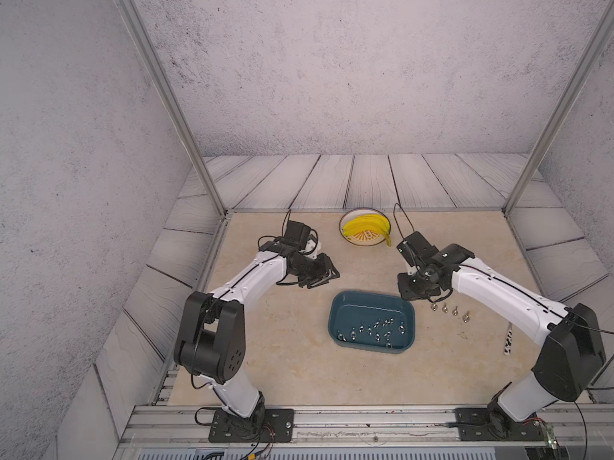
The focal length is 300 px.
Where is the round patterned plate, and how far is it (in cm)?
(362, 238), 113.4 cm
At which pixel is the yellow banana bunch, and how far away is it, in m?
(377, 223), 1.118 m
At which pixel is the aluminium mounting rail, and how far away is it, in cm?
(565, 427), 75.3 cm
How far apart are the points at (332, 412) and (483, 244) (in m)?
0.77
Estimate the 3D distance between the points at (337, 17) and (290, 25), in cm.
12.2
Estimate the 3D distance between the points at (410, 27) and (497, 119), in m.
0.41
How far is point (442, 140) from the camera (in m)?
1.04
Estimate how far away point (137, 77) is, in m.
0.80
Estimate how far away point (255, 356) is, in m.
0.87
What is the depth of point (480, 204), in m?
1.26
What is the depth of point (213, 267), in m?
1.09
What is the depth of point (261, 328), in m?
0.92
